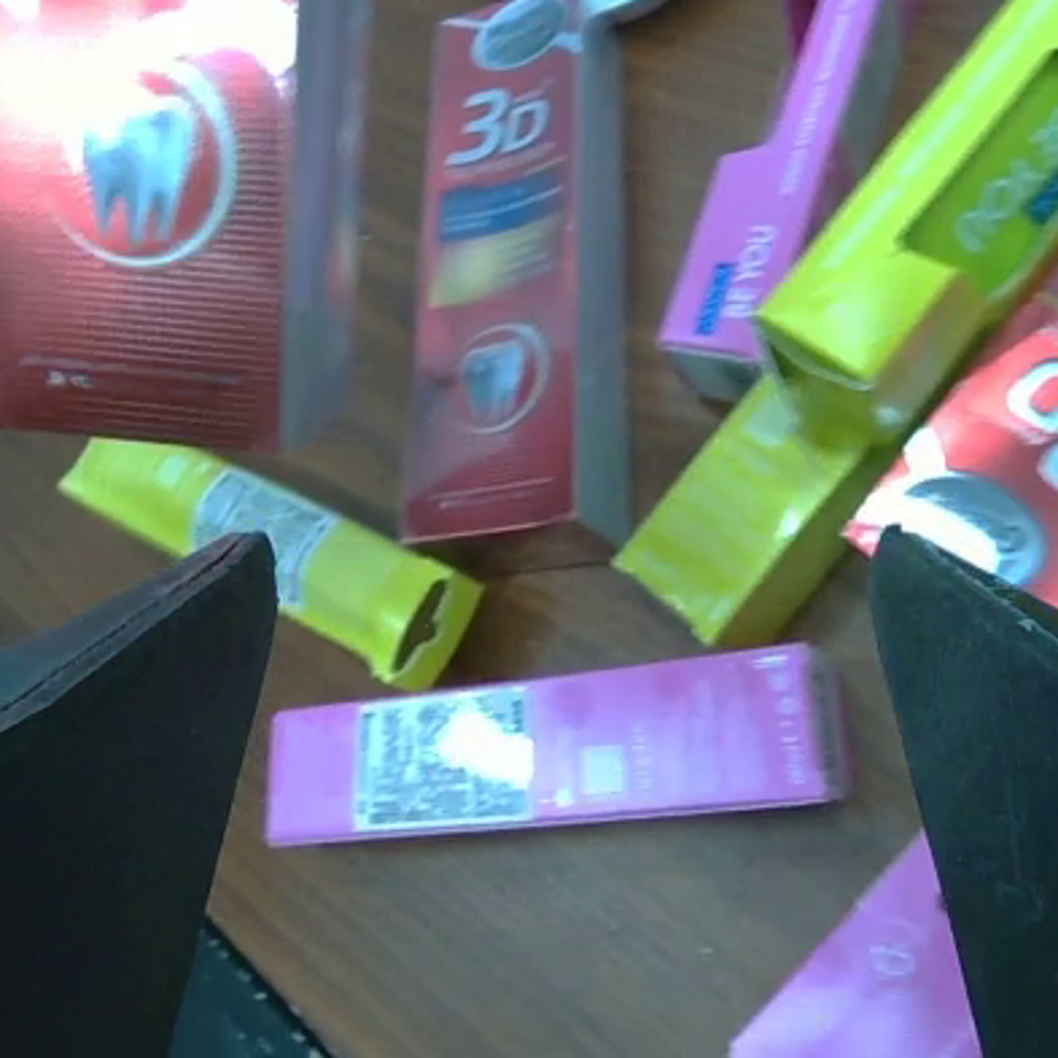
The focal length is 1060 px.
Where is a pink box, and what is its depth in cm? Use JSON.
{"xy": [722, 733], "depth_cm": 25.4}
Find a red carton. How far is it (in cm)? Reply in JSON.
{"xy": [1051, 467], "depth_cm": 23.8}
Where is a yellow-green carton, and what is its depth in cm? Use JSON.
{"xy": [943, 235], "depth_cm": 23.8}
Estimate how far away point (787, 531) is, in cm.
26.3
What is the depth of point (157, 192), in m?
0.173
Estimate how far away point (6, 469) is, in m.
0.452
